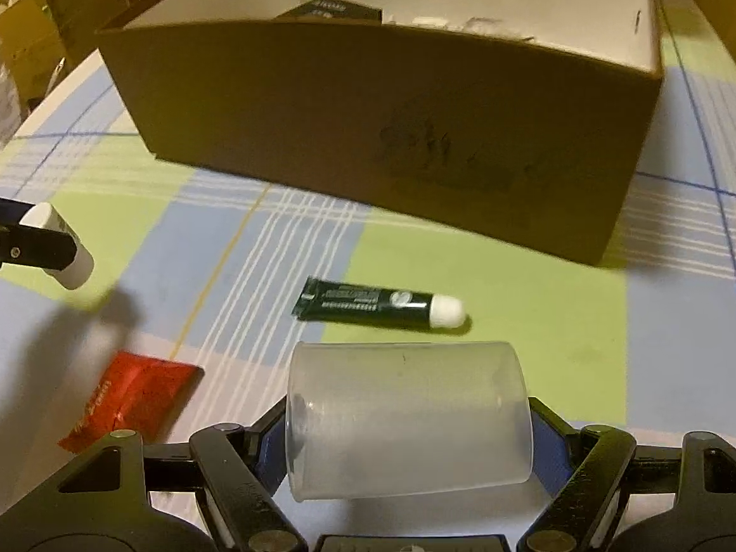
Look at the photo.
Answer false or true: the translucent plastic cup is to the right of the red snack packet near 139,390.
true

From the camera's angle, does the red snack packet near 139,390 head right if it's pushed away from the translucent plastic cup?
no

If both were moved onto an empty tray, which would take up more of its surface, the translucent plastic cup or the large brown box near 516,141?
the large brown box

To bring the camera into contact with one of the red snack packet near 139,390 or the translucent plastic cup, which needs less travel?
the translucent plastic cup

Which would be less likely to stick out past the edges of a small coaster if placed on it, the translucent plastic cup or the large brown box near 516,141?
the translucent plastic cup

